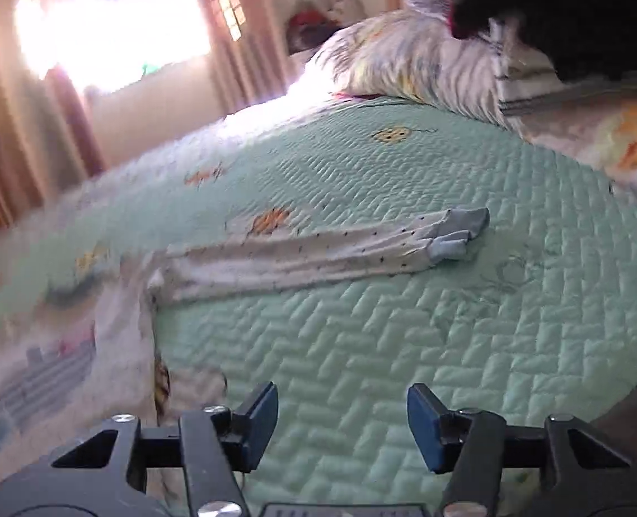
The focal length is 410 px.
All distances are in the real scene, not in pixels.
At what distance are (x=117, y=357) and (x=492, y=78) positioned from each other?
2.044ft

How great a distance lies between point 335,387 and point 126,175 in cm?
124.5

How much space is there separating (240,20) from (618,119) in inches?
94.87

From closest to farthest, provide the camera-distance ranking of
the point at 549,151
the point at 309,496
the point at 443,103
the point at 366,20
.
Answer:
1. the point at 309,496
2. the point at 549,151
3. the point at 443,103
4. the point at 366,20

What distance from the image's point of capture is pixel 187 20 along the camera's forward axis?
2680mm

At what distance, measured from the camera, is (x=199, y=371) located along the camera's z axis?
0.970ft

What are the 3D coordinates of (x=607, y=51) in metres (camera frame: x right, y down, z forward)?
(0.314, -0.241, 0.341)

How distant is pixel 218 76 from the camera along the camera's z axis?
2357 mm

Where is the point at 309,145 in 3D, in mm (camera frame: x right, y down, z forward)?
(-18, -220, 789)

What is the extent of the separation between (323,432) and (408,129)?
24.59 inches

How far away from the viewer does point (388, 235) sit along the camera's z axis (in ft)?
1.271

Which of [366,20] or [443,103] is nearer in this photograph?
[443,103]

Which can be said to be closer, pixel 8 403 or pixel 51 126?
pixel 8 403

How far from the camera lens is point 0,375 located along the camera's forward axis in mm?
381

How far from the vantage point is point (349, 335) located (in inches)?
11.25

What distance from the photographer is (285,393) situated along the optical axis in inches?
10.18

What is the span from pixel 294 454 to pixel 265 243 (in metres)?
0.256

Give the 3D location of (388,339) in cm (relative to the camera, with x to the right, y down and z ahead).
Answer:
(4.7, 5.4, 27.3)

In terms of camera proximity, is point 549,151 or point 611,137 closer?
point 611,137

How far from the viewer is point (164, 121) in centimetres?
241.1

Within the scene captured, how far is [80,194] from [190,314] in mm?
1265

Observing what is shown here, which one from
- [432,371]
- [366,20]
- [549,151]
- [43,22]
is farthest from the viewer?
[43,22]

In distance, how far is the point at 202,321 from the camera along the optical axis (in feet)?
1.167
